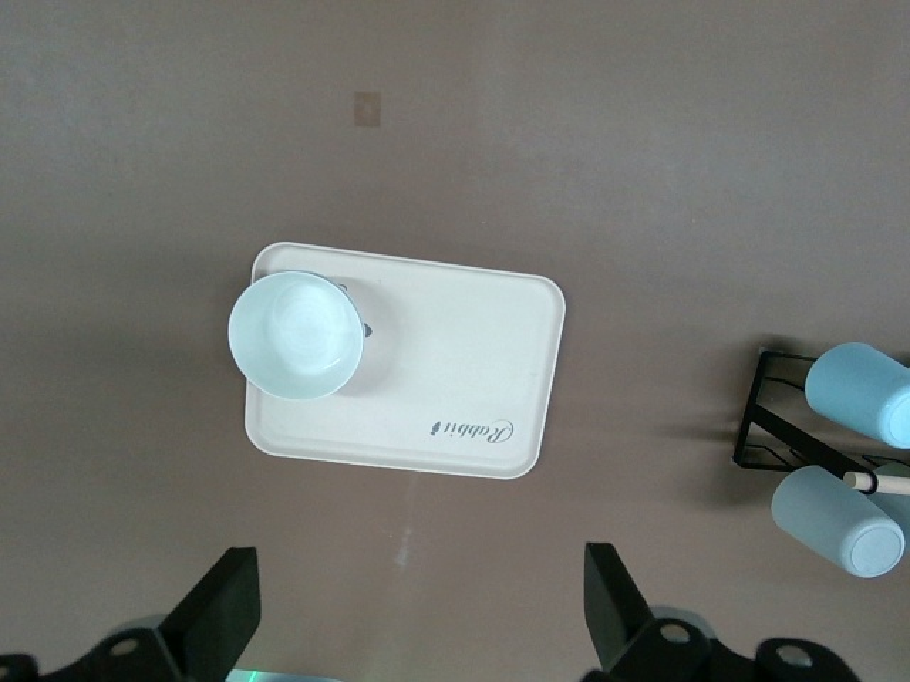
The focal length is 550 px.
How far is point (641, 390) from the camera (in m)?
0.585
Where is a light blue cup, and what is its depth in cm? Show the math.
Position in the image: (858, 387)
Edge pixels: (851, 428), (883, 354)
Apparent size = √((883 − 851)² + (428 − 354)²) = 81 px
Actual size ≈ 6.9 cm
Depth = focal length × actual size ÷ apparent size = 550 × 6.9 ÷ 81 = 46.9 cm
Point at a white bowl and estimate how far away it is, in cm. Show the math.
Position in the image: (295, 327)
Edge pixels: (229, 335), (363, 335)
Apparent size = 363 − 229 = 134 px
Actual size ≈ 11.8 cm
Depth = focal length × actual size ÷ apparent size = 550 × 11.8 ÷ 134 = 48.4 cm
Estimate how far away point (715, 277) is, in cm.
55.9
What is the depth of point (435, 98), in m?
0.504
